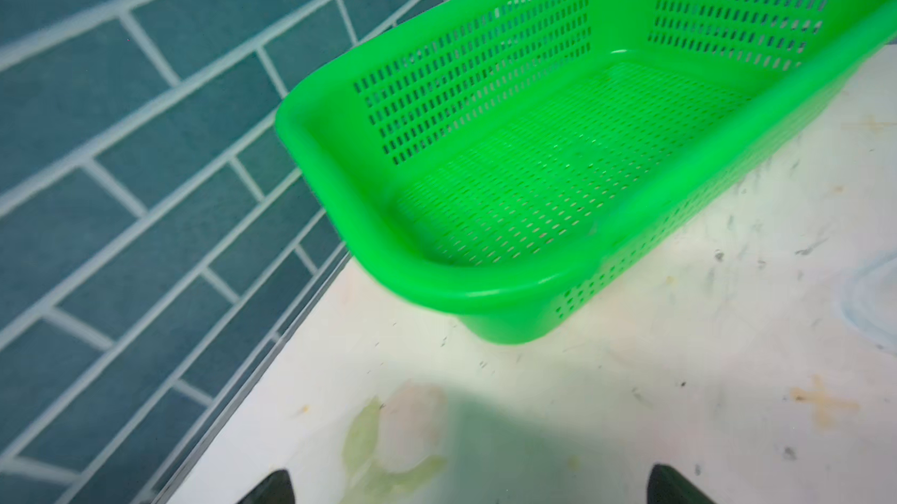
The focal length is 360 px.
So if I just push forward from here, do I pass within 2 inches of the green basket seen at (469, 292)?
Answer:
yes
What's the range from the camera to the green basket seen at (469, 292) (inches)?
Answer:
The camera's distance to the green basket seen at (469, 292) comes out to 4.4 inches.
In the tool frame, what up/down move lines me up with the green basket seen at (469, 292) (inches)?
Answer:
The TCP, moving up or down in the gripper frame to center on the green basket seen at (469, 292), needs to go 1.2 inches up.
